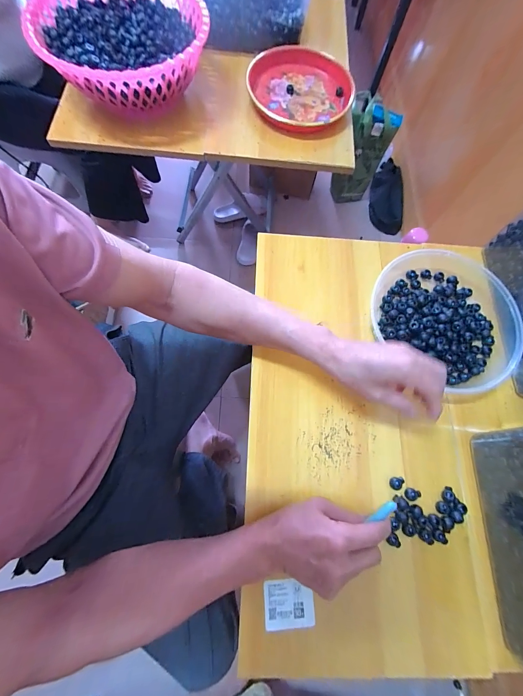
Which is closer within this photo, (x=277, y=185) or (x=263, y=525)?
(x=263, y=525)

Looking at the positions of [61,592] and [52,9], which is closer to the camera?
[61,592]

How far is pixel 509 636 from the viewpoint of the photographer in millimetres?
325

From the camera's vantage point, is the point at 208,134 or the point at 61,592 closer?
the point at 61,592

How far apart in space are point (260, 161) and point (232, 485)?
2.711 ft

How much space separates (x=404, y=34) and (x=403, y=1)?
9.7 cm

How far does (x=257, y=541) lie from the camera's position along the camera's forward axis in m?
0.307

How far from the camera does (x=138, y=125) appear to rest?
545 mm

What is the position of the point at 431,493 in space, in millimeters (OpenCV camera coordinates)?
(228, 195, 362)

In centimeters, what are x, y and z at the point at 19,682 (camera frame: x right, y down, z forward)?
(-20.7, 28.7, 23.1)

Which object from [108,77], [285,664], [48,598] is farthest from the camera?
[108,77]

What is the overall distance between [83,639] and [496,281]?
695 millimetres

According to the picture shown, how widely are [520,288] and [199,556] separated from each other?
1.902 ft

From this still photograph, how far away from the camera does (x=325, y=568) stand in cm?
27.6

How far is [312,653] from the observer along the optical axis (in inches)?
12.54

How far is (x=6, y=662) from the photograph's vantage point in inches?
8.97

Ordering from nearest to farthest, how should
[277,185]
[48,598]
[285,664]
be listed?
[48,598]
[285,664]
[277,185]

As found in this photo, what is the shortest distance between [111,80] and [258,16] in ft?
1.287

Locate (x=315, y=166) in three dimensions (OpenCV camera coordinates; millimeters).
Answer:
(108, -362, 538)

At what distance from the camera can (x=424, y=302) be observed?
1.400ft

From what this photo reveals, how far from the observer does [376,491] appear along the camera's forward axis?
0.361 m

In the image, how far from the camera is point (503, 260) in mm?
452

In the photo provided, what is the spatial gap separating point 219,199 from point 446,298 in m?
0.924
